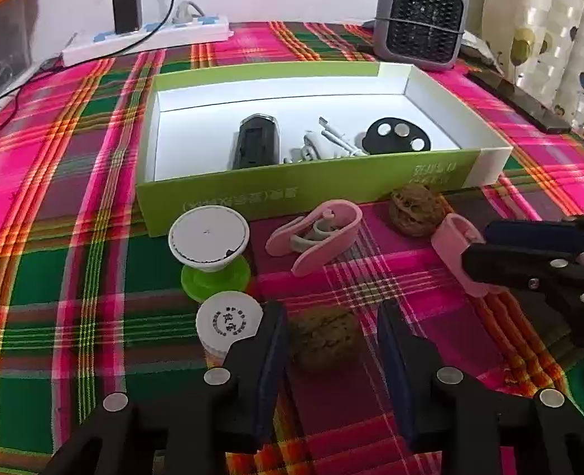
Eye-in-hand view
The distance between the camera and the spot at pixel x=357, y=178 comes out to 18.2 centimeters.
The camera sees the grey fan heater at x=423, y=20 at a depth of 34.6 centimeters.
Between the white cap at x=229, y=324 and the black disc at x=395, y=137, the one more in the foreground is the white cap.
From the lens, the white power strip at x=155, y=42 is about 40.1 centimeters away.
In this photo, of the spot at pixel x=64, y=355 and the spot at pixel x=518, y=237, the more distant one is the spot at pixel x=518, y=237.
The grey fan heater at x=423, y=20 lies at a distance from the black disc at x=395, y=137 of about 25.6 centimeters.
